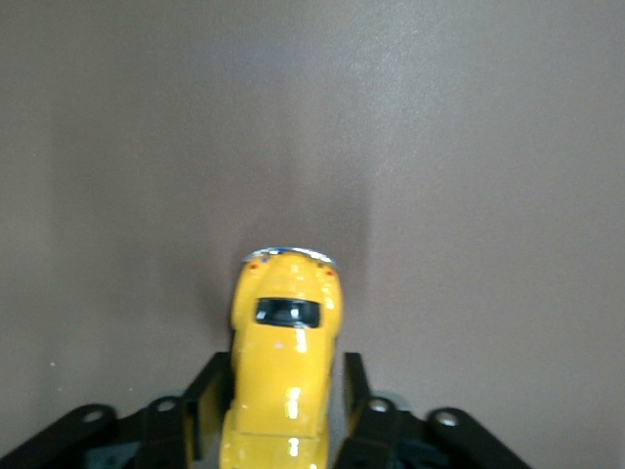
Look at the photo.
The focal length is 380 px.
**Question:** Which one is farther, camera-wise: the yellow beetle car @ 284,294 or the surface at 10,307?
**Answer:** the surface at 10,307

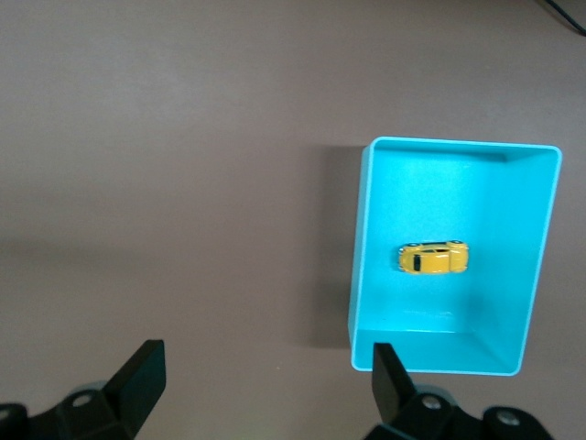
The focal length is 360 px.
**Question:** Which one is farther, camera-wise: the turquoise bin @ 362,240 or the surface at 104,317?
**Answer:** the surface at 104,317

